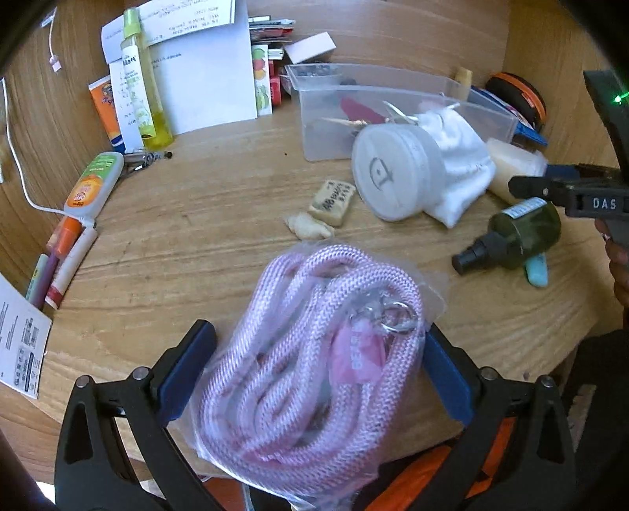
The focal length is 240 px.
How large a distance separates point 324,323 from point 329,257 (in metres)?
0.03

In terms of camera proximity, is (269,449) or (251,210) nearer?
(269,449)

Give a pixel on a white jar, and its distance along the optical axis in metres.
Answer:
[393, 169], 0.134 metres

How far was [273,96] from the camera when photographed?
28.8cm

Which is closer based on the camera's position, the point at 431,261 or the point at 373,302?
the point at 373,302

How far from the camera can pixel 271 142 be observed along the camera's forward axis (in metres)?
0.24

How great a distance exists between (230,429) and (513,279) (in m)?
0.19

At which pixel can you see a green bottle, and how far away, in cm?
[519, 232], 11.6 cm

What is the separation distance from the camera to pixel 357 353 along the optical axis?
0.292ft

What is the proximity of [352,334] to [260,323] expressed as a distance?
0.04 metres

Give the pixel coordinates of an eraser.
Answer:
(332, 200)

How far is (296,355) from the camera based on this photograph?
3.58 inches

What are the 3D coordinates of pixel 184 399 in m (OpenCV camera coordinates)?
(-0.049, 0.055, 0.069)

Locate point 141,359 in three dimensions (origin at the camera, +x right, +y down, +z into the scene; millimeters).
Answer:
(-97, 59, 100)

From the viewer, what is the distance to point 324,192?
0.17m

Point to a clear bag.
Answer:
[314, 353]

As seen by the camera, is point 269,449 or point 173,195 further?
point 173,195

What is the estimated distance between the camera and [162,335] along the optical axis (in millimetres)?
111

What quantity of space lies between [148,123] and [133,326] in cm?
25.9

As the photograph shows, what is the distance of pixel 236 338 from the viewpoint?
9.2 centimetres

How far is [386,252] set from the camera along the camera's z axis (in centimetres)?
14.8
